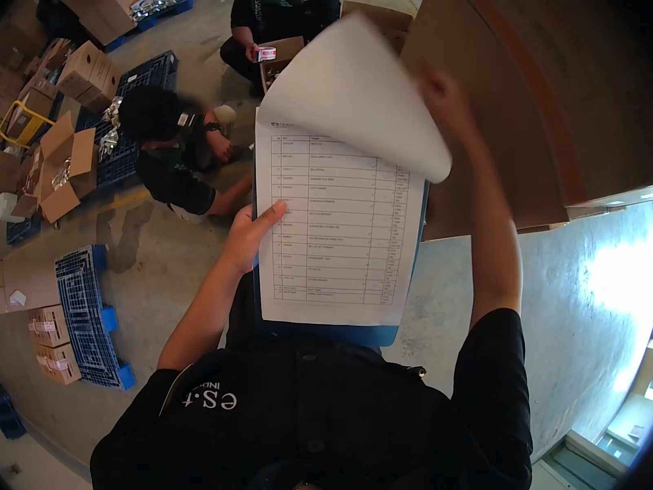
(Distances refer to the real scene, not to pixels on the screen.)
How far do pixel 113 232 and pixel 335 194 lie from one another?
1.807 m

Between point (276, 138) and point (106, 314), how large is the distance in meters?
1.819

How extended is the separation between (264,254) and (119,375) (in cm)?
178.2

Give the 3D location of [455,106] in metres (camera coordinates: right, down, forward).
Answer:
(0.169, -0.178, 0.258)

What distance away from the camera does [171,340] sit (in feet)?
0.984

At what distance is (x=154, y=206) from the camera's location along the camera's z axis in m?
1.354

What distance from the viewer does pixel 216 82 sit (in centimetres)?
123.6

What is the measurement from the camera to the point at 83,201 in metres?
1.241

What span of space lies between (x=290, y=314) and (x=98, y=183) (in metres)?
1.767

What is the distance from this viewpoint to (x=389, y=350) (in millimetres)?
1415

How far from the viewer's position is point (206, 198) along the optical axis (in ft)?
2.847

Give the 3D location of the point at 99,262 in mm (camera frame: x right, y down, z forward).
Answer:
(-1576, 117, 1212)

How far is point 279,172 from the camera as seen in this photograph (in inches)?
11.65

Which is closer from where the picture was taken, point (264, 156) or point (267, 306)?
point (264, 156)

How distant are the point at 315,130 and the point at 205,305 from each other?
10.34 inches

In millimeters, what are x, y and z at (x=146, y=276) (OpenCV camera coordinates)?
(-1177, 207, 1335)

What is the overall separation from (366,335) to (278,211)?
0.236m

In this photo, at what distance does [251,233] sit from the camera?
29.2 centimetres

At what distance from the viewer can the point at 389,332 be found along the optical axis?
37.9 centimetres
